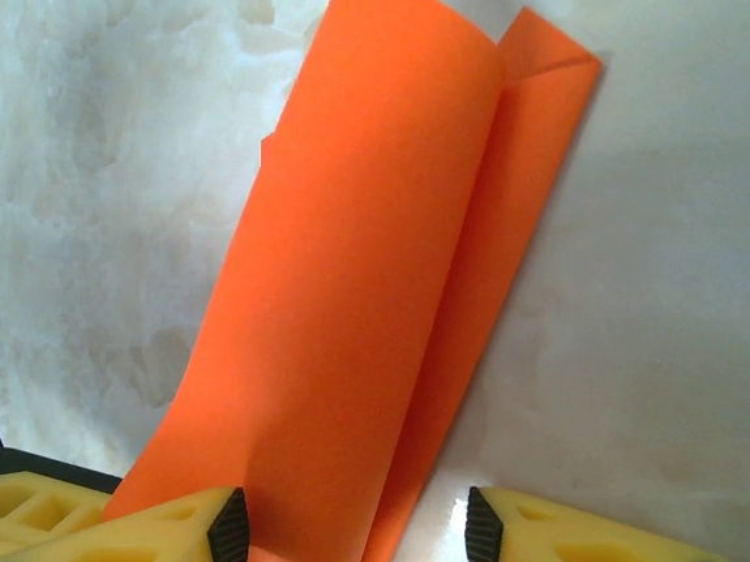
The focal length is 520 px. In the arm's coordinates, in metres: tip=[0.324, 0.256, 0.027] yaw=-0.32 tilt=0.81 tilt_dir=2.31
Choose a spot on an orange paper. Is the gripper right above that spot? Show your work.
Orange paper: pixel (394, 207)
Where the gripper would land: (358, 512)
Error right in the image ≈ 0.011 m
Error up in the image ≈ 0.053 m
Image right, in the arm's axes = (cos(yaw), sin(yaw)) = (cos(-0.32), sin(-0.32)) = (0.949, -0.315)
Image up, in the arm's axes = (-sin(yaw), cos(yaw)) = (0.315, 0.949)
Move = error right × image right + error up × image up = 0.011 × (0.949, -0.315) + 0.053 × (0.315, 0.949) = (0.027, 0.047) m
New position = tip + move = (0.324, 0.256) + (0.027, 0.047) = (0.351, 0.303) m
Length of the move = √(0.027² + 0.047²) = 0.054 m
Lined up (within 0.02 m)? 0.054 ≥ 0.02, so no
